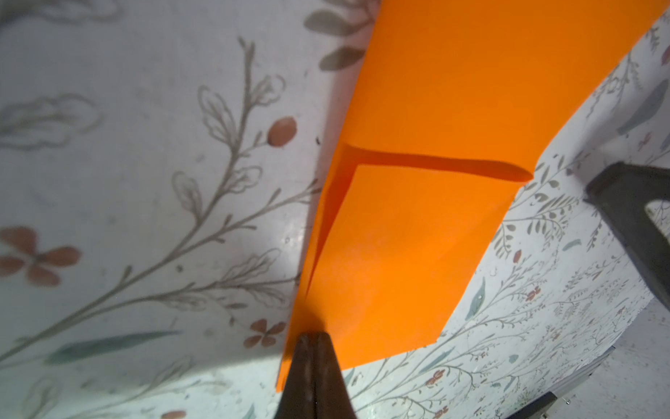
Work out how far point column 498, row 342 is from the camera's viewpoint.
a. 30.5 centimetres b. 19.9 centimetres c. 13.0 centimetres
b
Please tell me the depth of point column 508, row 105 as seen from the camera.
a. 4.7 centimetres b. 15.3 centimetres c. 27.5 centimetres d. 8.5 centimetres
d
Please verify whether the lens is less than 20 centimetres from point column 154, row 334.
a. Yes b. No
a
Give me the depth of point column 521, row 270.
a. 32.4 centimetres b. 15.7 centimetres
b
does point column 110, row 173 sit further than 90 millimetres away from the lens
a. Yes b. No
b
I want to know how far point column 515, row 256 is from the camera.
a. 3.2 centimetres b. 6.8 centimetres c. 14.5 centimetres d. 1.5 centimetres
c
